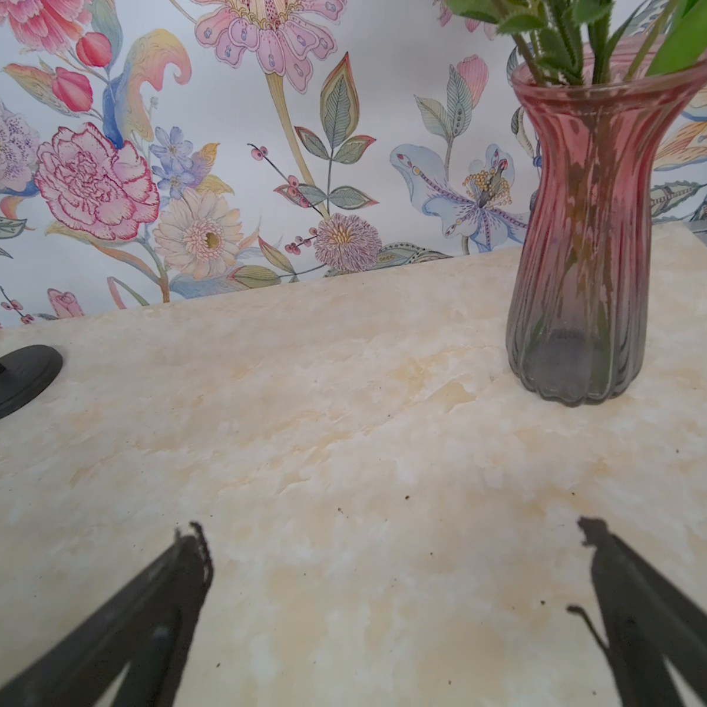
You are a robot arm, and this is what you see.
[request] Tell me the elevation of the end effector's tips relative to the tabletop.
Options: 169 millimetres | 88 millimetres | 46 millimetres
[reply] 169 millimetres
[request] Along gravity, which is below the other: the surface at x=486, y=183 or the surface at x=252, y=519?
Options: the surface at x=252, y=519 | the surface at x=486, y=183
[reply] the surface at x=252, y=519
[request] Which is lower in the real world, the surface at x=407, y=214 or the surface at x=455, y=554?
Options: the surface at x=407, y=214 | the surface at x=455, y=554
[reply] the surface at x=455, y=554
